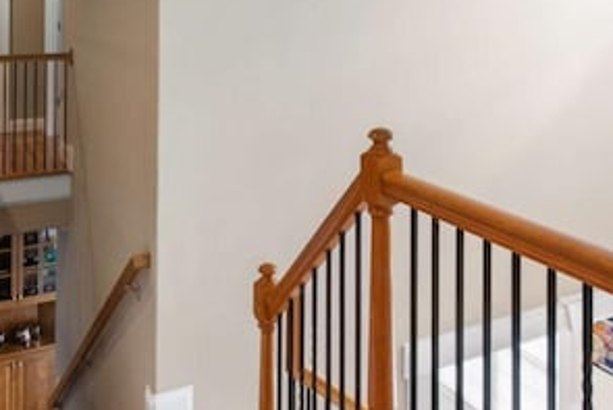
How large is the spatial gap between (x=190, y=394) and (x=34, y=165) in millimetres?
2696

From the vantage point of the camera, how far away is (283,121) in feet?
12.2

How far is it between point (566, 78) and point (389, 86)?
1343 millimetres

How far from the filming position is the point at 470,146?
4.34 metres

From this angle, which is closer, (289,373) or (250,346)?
(289,373)

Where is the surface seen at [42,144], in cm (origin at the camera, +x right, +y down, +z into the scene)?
(-234, -53, 632)

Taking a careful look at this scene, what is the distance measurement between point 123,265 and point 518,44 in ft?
8.68

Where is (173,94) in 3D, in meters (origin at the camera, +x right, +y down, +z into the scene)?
(-0.64, -0.53, 3.44)

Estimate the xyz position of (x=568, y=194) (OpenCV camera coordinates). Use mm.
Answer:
(1625, -83, 4785)

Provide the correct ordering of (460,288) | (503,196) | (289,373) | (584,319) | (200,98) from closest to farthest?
(584,319) → (460,288) → (289,373) → (200,98) → (503,196)

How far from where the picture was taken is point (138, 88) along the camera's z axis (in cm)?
371

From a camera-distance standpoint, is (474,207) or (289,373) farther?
(289,373)

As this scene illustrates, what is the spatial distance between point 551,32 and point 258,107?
2.03 m

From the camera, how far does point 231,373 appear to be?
12.6 feet

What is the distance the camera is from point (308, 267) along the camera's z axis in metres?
2.30

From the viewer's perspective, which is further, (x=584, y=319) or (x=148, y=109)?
(x=148, y=109)

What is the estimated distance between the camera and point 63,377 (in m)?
5.51

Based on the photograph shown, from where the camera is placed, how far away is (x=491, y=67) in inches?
171

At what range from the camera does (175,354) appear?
12.1ft

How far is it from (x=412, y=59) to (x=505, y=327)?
70.9 inches

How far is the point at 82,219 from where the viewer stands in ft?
16.6

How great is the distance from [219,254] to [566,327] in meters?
2.93

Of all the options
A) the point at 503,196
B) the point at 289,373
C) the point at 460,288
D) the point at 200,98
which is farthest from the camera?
the point at 503,196
